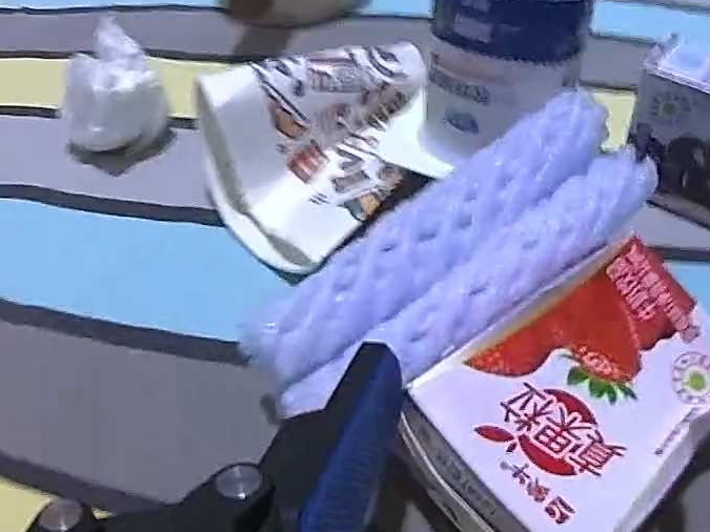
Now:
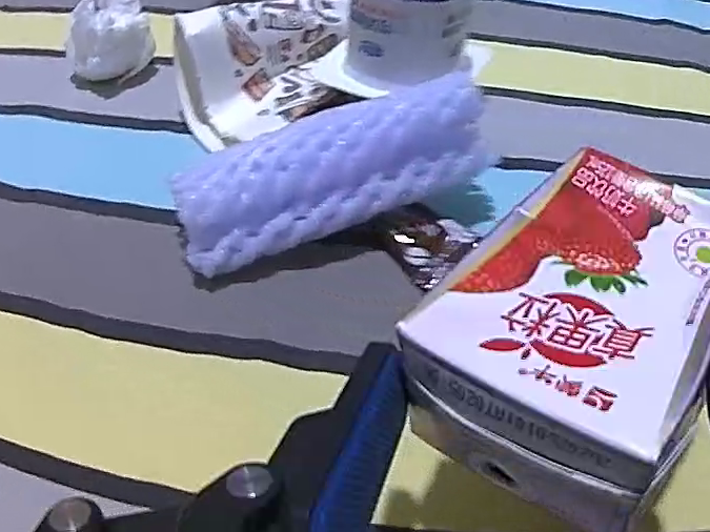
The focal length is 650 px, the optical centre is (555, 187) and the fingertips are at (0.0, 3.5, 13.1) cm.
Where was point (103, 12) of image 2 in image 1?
[104, 67]
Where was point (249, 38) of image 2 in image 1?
[294, 105]
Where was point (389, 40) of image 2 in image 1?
[487, 111]
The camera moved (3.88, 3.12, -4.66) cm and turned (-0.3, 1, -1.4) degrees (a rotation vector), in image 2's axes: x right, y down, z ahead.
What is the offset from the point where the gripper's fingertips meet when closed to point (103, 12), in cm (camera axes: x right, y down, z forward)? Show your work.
Same point in image 1: (104, 67)
Lens distortion: too large to triangulate
Depth by eye ≈ 23.6 cm
Right of the camera ≈ -20.6 cm
Down from the camera ≈ -8.0 cm
From the fingertips = (right, down, depth) - fingertips = (-20.6, -8.0, 23.6) - (0.0, 3.5, 13.1) = (-20.6, -11.5, 10.5) cm
Between the fingers? no
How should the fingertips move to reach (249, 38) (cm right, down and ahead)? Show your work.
Same point in image 1: (294, 105)
Lens distortion: too large to triangulate
Depth by eye ≈ 23.9 cm
Right of the camera ≈ -12.4 cm
Down from the camera ≈ -6.1 cm
From the fingertips = (right, down, depth) - fingertips = (-12.4, -6.1, 23.9) - (0.0, 3.5, 13.1) = (-12.4, -9.6, 10.8) cm
Between the fingers? no
